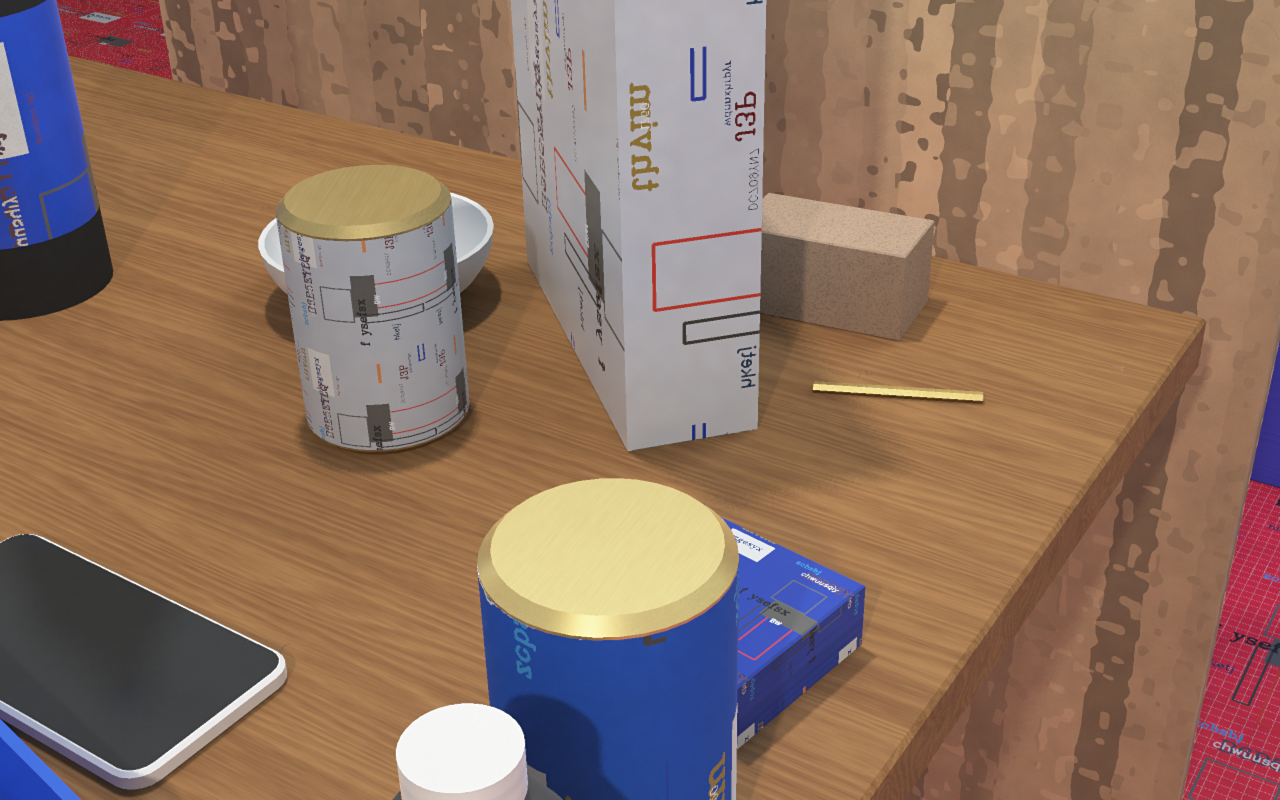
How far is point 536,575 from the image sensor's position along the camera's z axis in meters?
0.426

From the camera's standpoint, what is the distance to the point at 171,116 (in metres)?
1.069

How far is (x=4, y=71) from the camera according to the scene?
750mm

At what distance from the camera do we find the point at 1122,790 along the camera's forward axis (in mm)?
1144

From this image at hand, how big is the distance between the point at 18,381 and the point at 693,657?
18.19 inches

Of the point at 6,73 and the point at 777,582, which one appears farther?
the point at 6,73

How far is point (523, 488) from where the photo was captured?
662 millimetres

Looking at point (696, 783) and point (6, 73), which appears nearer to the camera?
point (696, 783)

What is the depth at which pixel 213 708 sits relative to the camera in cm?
53.4

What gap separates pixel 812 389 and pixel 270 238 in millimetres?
294

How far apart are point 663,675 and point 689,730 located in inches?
0.98

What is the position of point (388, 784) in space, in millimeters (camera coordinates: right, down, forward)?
(-83, 126, 512)

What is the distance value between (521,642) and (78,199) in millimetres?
495

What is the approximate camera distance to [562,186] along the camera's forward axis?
730 mm

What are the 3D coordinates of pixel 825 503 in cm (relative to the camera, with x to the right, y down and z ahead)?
(7.7, 4.3, 64.7)

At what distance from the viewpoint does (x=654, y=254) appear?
2.102 feet

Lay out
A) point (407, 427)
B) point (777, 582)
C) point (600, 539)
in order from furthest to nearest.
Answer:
point (407, 427) → point (777, 582) → point (600, 539)
